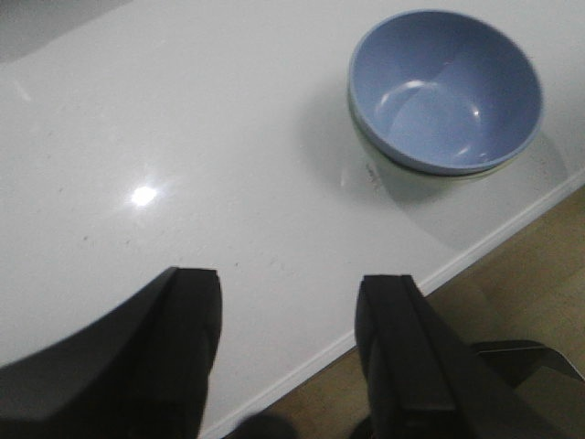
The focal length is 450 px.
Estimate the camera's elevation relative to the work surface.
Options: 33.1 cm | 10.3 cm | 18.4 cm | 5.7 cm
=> 33.1 cm
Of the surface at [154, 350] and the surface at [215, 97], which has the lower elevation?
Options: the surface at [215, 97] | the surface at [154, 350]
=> the surface at [215, 97]
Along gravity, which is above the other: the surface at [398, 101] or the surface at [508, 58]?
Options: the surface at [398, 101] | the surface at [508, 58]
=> the surface at [508, 58]
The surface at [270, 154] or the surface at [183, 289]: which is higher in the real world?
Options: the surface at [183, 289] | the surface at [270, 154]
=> the surface at [183, 289]
